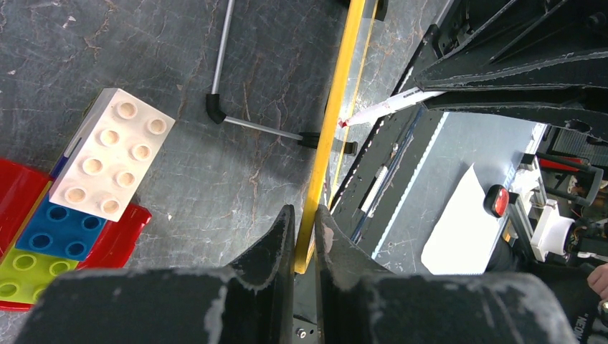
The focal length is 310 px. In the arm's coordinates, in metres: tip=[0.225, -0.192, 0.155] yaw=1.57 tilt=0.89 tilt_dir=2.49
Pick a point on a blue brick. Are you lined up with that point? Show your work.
Blue brick: at (62, 231)
Going straight down, the gripper lands at: (201, 165)
Gap right in the picture: about -0.097 m
Gap up in the picture: about -0.014 m
Picture right, in the arm's axes = (cos(yaw), sin(yaw)) = (cos(1.57), sin(1.57)) = (0.001, 1.000)
Picture up, in the arm's axes = (-sin(yaw), cos(yaw)) = (-1.000, 0.001)
Move = gap right * picture right + gap up * picture up = -0.097 * (0.001, 1.000) + (-0.014) * (-1.000, 0.001) = (0.014, -0.097) m
New position = tip + move = (0.225, -0.192) + (0.014, -0.097) = (0.239, -0.289) m
Distance to move = sqrt(0.014^2 + (-0.097)^2) = 0.098 m
Lined up (within 0.02 m)? 0.098 >= 0.02, so no
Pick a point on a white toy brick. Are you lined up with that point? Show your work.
White toy brick: at (123, 134)
Going straight down, the gripper lands at: (201, 165)
Gap right in the picture: about -0.064 m
Gap up in the picture: about 0.037 m
Picture right, in the arm's axes = (cos(yaw), sin(yaw)) = (cos(1.57), sin(1.57)) = (0.001, 1.000)
Picture up, in the arm's axes = (-sin(yaw), cos(yaw)) = (-1.000, 0.001)
Move = gap right * picture right + gap up * picture up = -0.064 * (0.001, 1.000) + 0.037 * (-1.000, 0.001) = (-0.037, -0.064) m
New position = tip + move = (0.225, -0.192) + (-0.037, -0.064) = (0.188, -0.256) m
Distance to move = sqrt((-0.037)^2 + (-0.064)^2) = 0.074 m
Lined up (within 0.02 m)? 0.074 >= 0.02, so no
